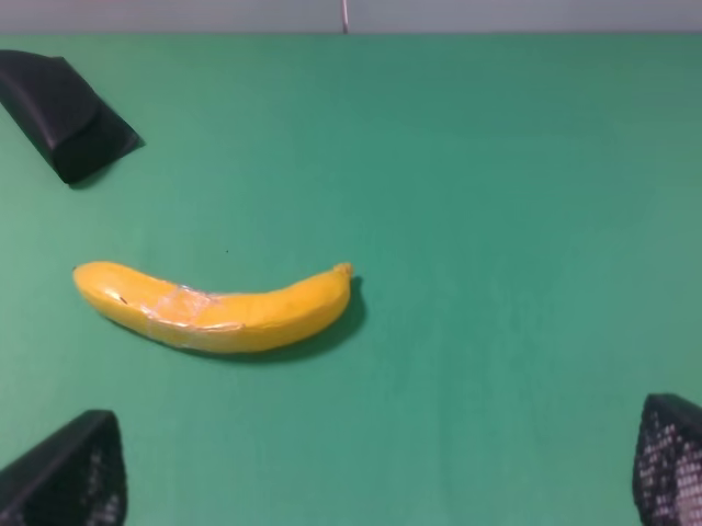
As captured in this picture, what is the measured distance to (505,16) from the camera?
0.628 metres

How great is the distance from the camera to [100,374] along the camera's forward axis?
41.5 cm

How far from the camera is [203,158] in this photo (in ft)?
1.780

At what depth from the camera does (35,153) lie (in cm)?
55.5

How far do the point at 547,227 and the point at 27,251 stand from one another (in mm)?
372

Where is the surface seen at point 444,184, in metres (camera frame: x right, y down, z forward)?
(0.070, -0.060, 0.510)

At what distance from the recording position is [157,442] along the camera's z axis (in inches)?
15.11

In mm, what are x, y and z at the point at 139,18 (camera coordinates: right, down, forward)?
(-209, -240, 658)

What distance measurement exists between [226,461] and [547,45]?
472 mm

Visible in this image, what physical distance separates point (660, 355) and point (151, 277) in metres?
0.320

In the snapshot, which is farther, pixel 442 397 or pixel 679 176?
pixel 679 176

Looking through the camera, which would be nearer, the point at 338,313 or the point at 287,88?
the point at 338,313

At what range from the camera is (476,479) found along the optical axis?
1.183 ft

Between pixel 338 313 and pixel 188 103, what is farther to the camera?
pixel 188 103

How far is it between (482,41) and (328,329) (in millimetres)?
352

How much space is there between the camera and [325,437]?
38.0cm

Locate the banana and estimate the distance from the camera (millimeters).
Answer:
[214, 310], 404 millimeters

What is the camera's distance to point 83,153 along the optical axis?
0.522 metres

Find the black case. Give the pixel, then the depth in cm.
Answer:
(65, 113), 52.3 cm
